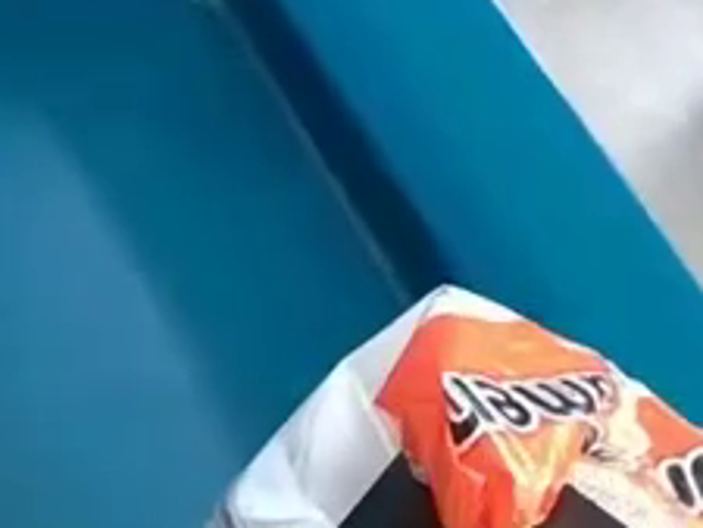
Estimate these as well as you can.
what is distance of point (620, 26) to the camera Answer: About 252.9 cm from the camera.
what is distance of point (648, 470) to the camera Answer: About 10.5 cm from the camera.
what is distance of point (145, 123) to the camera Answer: About 25.9 cm from the camera.
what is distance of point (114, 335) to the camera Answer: About 21.7 cm from the camera.
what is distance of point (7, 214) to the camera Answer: About 22.3 cm from the camera.
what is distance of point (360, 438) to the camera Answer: About 10.3 cm from the camera.
